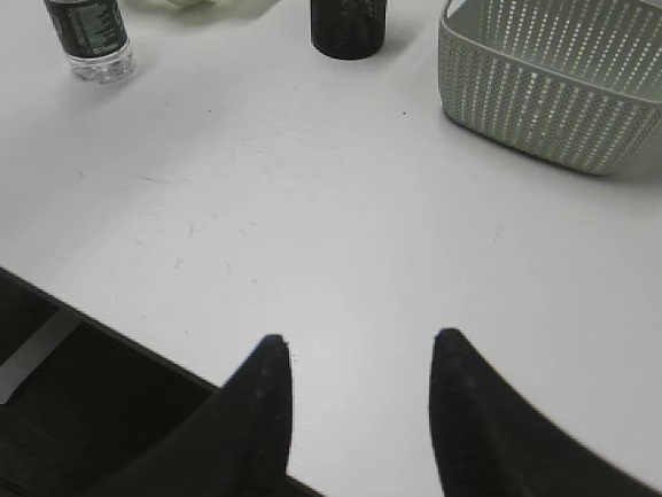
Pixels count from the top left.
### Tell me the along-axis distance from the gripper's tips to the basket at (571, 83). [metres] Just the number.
0.330

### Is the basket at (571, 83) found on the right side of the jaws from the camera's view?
yes

